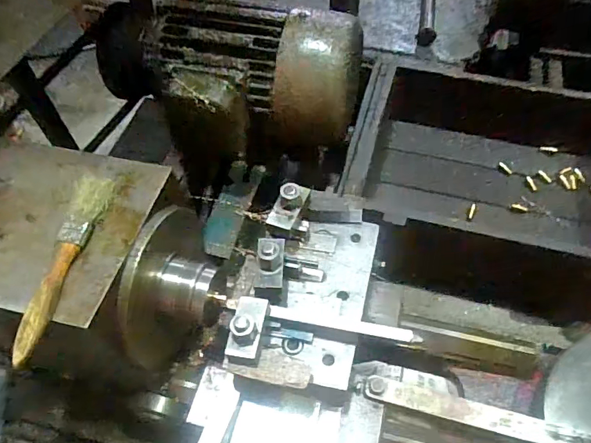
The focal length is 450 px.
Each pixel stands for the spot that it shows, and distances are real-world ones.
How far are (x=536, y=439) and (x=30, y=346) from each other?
16.28 inches

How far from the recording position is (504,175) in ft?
2.333

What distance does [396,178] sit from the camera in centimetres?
72.1

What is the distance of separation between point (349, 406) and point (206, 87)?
39.2cm

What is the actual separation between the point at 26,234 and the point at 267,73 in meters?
0.333

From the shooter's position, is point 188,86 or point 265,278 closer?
point 265,278

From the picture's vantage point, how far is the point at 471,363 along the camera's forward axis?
1.515ft

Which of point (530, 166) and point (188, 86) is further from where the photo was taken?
point (530, 166)

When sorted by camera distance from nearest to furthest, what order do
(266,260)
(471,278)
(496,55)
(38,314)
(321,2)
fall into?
(38,314) → (266,260) → (471,278) → (321,2) → (496,55)

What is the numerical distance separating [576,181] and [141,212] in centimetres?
64.8

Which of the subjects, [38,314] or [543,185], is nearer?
[38,314]

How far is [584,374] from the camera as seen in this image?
1.371ft

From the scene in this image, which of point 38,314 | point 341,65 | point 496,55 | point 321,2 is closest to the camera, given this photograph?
point 38,314

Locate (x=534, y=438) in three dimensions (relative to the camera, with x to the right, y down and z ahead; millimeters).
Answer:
(213, 193, 382)

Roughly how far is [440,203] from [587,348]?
0.303m

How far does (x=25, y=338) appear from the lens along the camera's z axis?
0.297 m

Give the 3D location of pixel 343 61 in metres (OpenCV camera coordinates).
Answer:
(0.058, -0.190, 0.556)

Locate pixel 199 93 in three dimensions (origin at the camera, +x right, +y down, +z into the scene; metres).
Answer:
(-0.112, -0.148, 0.544)

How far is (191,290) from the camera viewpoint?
1.243 ft

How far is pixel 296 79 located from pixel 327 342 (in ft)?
1.069

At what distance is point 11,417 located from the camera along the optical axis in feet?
1.885

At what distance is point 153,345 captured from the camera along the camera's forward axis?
1.260 ft

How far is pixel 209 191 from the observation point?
25.69 inches
